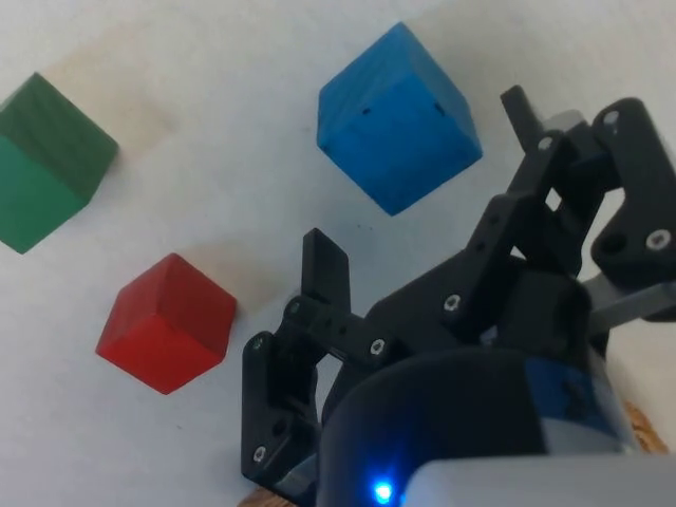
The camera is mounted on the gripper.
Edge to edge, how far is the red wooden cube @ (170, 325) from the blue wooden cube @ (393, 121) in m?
Roughly 0.128 m
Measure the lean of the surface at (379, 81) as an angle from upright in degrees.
Roughly 1 deg
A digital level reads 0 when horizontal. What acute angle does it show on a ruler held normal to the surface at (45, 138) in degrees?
Roughly 1 deg
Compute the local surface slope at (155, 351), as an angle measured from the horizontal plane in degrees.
Roughly 1 deg
